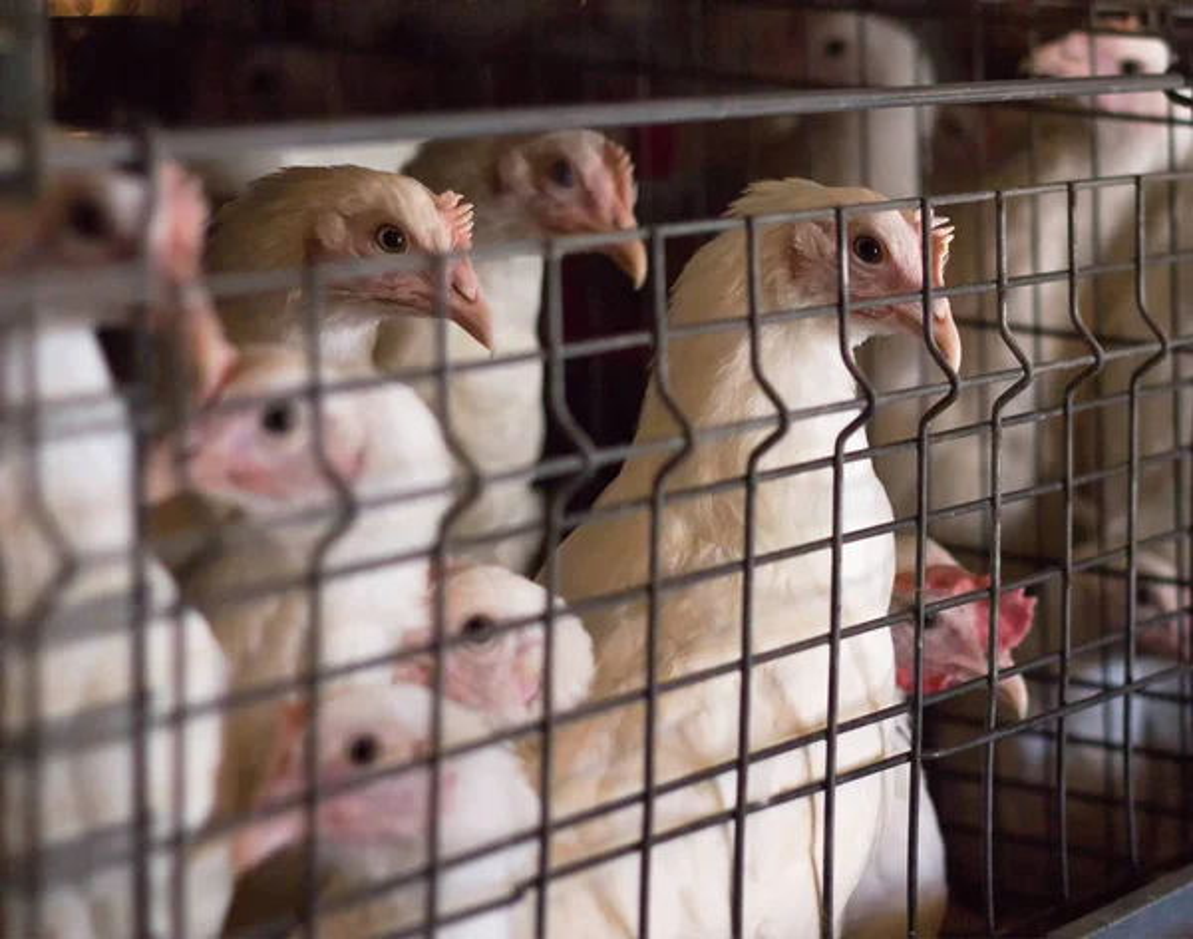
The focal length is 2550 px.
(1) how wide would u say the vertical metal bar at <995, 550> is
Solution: It measures about 3 millimetres.
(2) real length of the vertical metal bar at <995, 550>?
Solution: close to 250 millimetres
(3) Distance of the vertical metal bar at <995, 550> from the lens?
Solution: Depth: 886 millimetres.
